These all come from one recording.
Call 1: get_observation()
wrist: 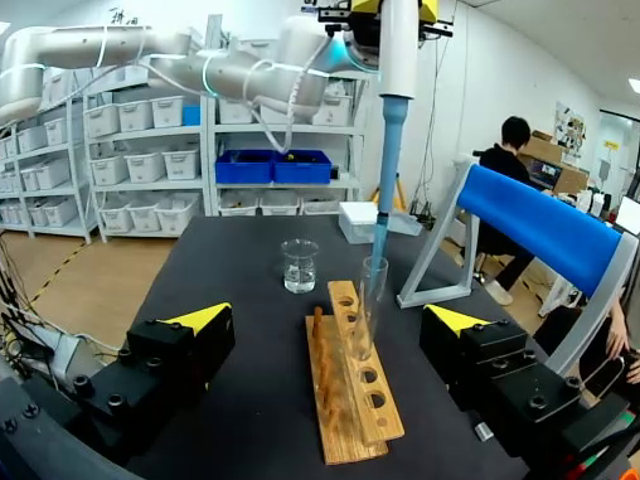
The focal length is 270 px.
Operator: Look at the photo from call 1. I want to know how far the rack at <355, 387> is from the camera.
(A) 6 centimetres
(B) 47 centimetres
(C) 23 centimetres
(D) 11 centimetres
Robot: C
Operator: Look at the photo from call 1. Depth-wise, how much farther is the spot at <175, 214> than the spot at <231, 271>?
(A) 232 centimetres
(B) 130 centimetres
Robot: B
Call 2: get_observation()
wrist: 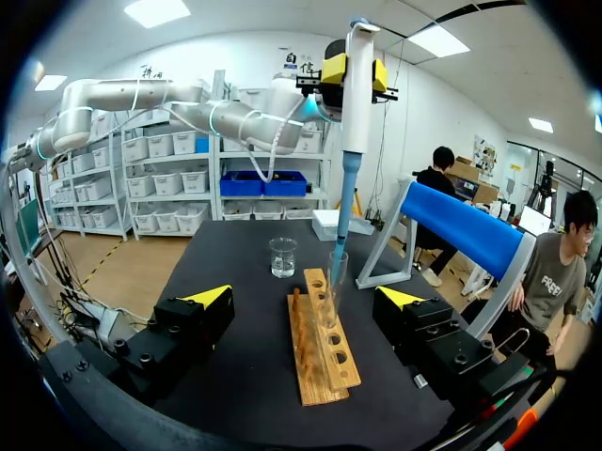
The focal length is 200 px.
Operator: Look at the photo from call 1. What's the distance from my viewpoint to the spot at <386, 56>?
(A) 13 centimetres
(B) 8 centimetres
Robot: A
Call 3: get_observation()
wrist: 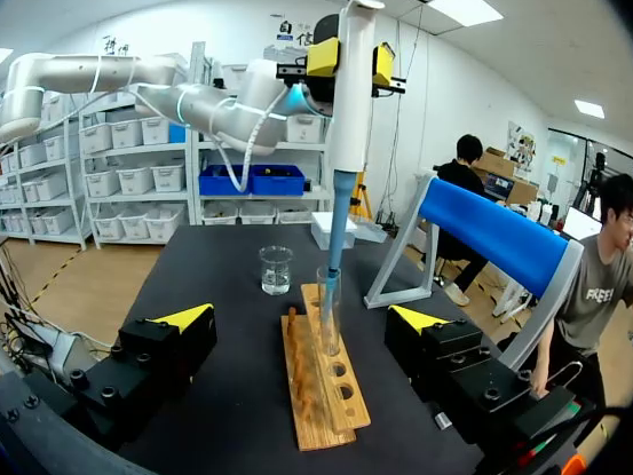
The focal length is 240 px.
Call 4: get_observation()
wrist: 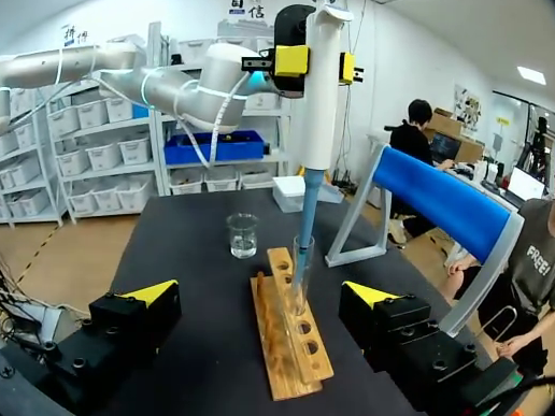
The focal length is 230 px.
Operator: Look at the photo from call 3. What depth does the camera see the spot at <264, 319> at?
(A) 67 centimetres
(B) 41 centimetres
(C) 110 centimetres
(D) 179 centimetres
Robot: B
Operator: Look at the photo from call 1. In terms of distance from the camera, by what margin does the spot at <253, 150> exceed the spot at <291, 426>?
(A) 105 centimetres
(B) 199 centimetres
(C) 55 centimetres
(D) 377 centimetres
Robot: B
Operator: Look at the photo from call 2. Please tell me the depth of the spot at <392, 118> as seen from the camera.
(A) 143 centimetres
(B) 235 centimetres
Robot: B
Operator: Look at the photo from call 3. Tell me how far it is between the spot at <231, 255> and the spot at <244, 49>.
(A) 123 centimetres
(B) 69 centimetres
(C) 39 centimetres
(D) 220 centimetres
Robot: D
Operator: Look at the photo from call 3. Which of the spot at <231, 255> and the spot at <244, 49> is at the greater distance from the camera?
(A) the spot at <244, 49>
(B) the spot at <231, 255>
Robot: A
